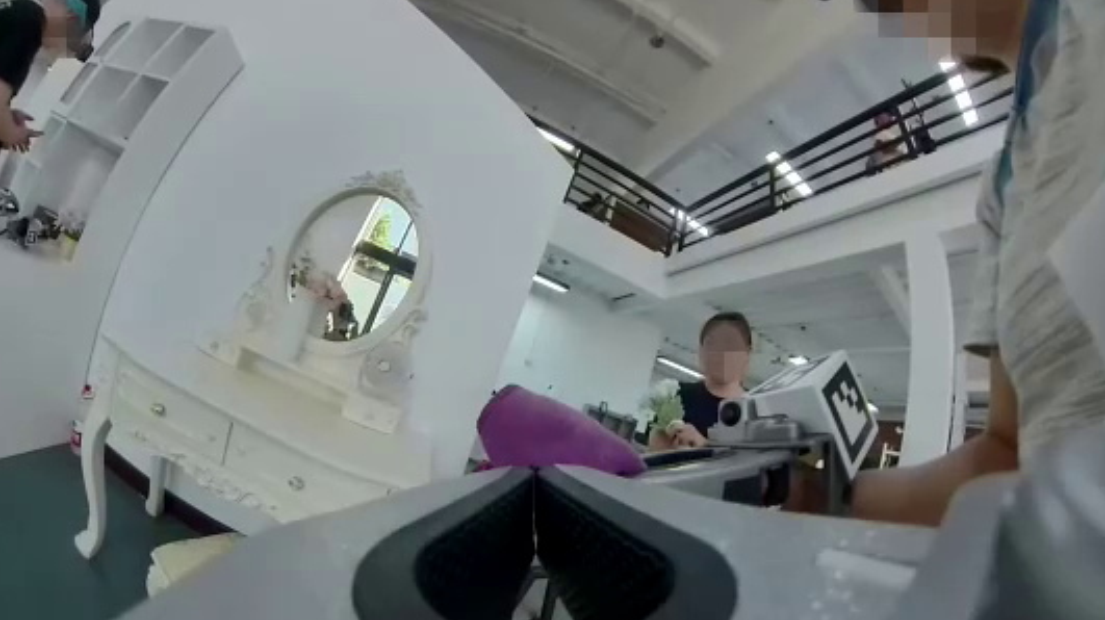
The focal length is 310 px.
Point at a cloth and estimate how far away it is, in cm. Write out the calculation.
Position in the image: (525, 429)
Opposite edges: (477, 424), (612, 433)
Apparent size = sqrt((612 - 477)^2 + (433 - 424)^2) = 135 px
Real size ≈ 6.8 cm
Depth = focal length * real size / apparent size = 310 * 6.8 / 135 = 15.6 cm
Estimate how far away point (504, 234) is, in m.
1.220
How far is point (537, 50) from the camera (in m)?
4.170
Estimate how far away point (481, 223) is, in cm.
118.7
